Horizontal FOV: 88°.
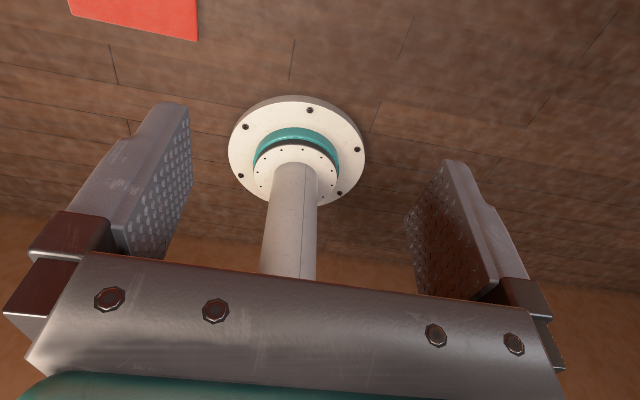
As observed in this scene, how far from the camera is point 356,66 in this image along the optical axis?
108.6cm

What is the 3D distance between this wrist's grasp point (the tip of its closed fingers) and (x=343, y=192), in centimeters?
131.8

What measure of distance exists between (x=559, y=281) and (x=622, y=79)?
139.6cm

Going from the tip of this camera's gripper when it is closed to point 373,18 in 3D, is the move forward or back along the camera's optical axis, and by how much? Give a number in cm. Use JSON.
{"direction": "forward", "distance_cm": 85.0}

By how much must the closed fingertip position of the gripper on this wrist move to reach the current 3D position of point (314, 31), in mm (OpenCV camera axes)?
(-14, -499, 878)

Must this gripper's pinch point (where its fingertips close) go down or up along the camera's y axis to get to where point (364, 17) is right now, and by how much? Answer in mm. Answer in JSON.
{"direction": "up", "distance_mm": 526}

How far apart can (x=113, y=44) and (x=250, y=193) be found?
2.426ft

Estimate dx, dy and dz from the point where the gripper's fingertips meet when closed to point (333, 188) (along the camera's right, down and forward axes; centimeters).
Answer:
(5.5, -3.4, 116.5)

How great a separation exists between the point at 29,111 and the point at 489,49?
1613 millimetres

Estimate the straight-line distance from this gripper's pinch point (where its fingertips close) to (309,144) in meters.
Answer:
1.050

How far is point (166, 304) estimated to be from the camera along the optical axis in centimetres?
5.9

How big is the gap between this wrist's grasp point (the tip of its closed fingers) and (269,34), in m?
1.025

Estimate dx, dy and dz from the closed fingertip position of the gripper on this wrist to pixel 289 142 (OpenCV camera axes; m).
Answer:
(-0.103, -0.188, 1.025)

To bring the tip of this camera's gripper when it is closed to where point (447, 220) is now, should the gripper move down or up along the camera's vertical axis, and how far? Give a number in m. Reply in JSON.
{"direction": "down", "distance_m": 0.018}

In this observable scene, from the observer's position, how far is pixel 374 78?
1.115 meters

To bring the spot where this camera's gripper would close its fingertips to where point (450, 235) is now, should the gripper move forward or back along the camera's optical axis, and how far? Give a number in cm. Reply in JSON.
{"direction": "back", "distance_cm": 1.9}

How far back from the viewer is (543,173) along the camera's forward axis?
1.415 meters

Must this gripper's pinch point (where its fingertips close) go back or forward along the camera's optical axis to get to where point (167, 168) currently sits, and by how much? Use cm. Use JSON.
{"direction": "back", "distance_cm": 3.3}

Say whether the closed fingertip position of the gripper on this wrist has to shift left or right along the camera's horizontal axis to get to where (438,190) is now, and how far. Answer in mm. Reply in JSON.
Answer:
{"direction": "right", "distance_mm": 47}

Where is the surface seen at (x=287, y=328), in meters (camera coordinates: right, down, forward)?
(-0.006, 0.023, 0.061)
